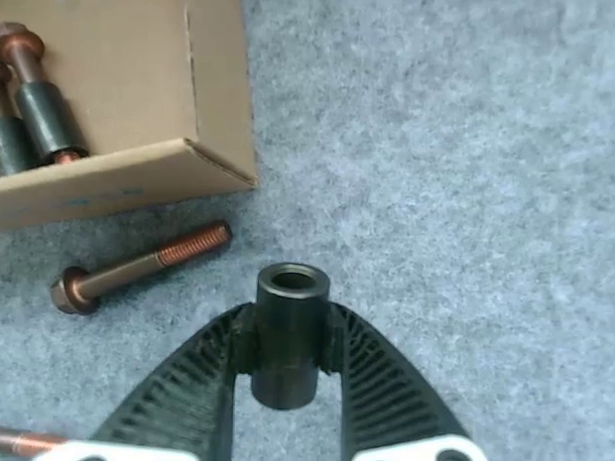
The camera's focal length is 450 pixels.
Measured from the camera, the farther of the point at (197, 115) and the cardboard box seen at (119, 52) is the cardboard box seen at (119, 52).
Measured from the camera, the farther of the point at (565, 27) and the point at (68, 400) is the point at (68, 400).
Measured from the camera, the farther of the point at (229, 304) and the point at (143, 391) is the point at (229, 304).
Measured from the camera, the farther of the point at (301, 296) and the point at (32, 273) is the point at (32, 273).
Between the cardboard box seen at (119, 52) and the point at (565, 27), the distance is 7.0 inches.
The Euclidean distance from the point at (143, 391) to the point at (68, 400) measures 4.9 inches.
